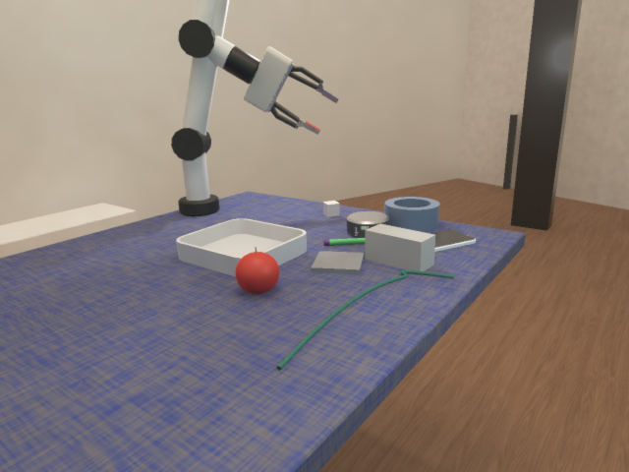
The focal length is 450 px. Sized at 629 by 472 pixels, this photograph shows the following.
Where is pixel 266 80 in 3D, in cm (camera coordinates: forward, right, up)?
(101.2, -10.6, 34.7)

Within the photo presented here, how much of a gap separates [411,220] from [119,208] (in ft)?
6.95

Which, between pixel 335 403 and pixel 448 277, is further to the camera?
pixel 448 277

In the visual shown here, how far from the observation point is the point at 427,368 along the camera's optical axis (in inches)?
58.76

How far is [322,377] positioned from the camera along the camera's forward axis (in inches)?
18.52

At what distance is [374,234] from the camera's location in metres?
0.76

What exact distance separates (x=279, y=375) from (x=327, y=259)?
0.32 metres

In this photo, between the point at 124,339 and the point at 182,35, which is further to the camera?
the point at 182,35

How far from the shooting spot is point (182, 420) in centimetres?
41.5

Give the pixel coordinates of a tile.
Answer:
[338, 263]

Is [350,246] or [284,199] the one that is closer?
[350,246]

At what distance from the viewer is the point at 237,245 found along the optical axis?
868 mm

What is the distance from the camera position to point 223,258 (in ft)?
2.41

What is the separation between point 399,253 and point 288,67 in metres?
0.51

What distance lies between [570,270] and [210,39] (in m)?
2.01

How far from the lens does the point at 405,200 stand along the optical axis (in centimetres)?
98.8

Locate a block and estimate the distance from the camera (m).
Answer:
(400,247), 0.730 m

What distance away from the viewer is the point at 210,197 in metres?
1.12

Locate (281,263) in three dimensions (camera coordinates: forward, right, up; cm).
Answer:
(77.4, -5.6, -4.6)

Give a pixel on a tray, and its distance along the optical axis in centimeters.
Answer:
(240, 244), 87.2 centimeters
